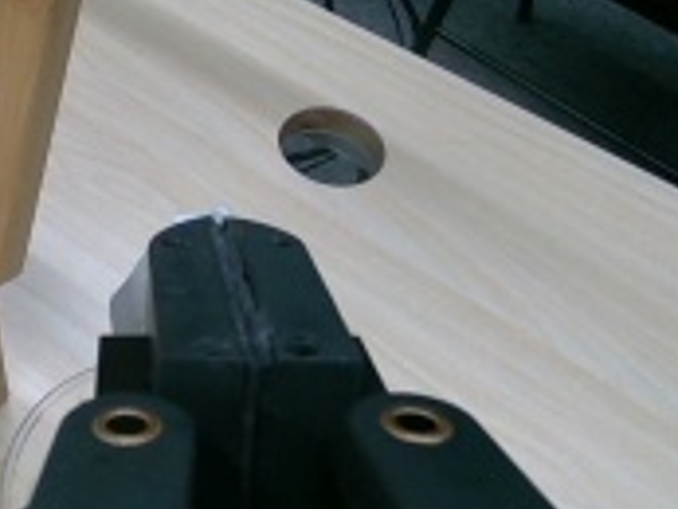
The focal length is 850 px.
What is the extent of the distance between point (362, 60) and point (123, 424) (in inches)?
15.38

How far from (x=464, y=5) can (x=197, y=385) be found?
5.078 feet

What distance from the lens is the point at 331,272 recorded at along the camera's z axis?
36.2 centimetres

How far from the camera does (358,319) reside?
1.154ft

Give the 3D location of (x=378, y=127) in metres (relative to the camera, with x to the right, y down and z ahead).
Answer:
(0.017, -0.061, 0.419)

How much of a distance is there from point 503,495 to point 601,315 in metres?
0.327

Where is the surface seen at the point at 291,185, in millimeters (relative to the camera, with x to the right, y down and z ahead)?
(-22, -31, 385)

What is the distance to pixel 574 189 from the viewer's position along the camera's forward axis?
0.423 metres

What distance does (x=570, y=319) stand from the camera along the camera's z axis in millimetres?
378

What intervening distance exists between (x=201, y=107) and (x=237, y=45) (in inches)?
1.99

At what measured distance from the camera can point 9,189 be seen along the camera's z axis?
0.218m

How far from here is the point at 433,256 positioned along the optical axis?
1.248 feet

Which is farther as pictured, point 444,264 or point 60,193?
point 444,264

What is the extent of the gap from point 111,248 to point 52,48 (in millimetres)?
155

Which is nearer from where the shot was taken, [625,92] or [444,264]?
[444,264]

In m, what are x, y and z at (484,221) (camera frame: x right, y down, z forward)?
(0.061, -0.015, 0.398)

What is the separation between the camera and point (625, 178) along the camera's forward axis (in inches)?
17.13

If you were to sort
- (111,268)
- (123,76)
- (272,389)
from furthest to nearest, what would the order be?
1. (123,76)
2. (111,268)
3. (272,389)

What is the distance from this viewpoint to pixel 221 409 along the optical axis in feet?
0.268

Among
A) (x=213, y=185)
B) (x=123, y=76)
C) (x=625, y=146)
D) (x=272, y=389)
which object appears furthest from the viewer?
(x=625, y=146)

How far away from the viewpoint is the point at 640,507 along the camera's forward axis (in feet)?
1.096

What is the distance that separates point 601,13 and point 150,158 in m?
1.389
